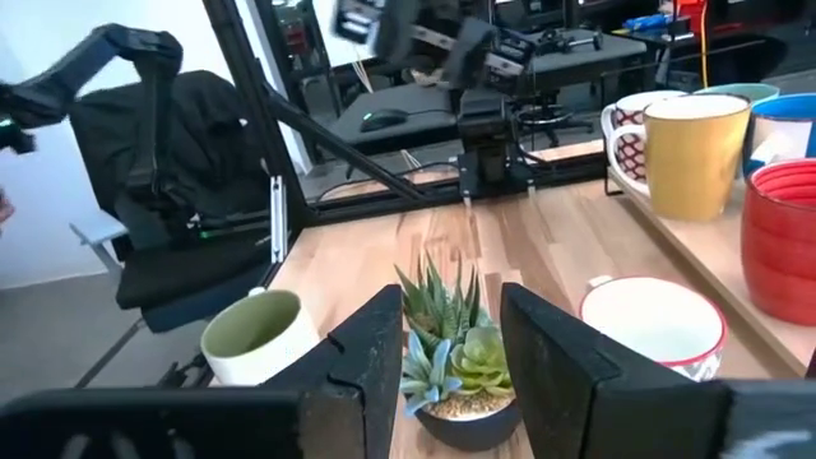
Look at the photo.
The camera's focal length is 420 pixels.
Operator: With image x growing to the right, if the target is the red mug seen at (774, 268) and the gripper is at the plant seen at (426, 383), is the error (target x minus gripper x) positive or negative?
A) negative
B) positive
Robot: B
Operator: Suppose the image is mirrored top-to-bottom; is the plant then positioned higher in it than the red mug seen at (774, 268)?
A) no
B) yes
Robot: B
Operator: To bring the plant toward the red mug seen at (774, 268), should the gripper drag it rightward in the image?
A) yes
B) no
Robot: A
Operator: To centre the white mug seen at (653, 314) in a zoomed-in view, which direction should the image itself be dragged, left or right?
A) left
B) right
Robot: A
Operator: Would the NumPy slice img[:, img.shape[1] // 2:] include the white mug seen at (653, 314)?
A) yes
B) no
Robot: A
